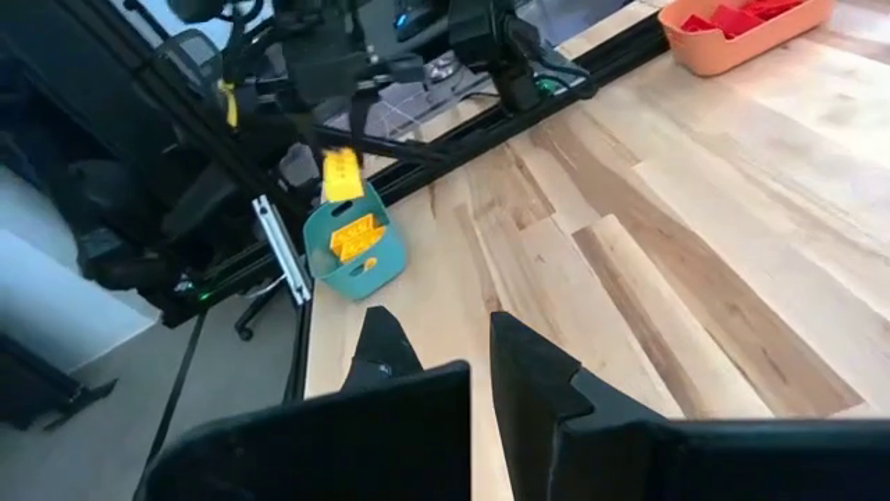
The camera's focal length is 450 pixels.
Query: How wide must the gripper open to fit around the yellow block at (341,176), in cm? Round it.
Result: 4
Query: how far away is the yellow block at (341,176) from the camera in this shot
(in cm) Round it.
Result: 44
